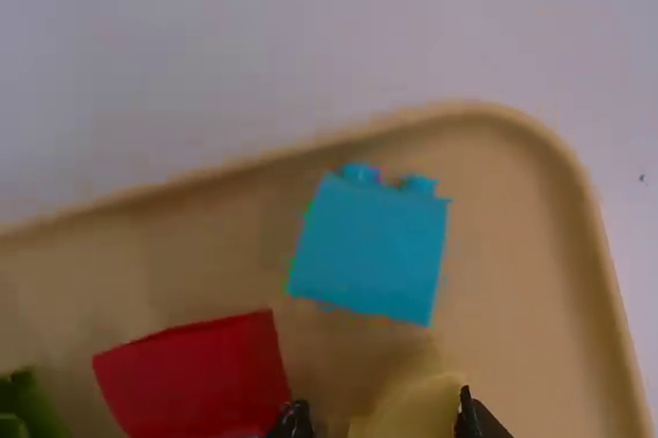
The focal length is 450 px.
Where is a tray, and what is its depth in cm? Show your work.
Position in the image: (98, 275)
Edges: (7, 232), (627, 330)
Apparent size = sqrt((627 - 7)^2 + (330 - 232)^2) = 628 px
Actual size: about 17.5 cm
Depth = focal length * actual size / apparent size = 450 * 17.5 / 628 = 12.5 cm
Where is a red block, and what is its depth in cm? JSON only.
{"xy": [193, 385], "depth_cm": 10.4}
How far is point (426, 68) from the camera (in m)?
0.127
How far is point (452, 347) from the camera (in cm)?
12.8
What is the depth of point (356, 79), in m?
0.128
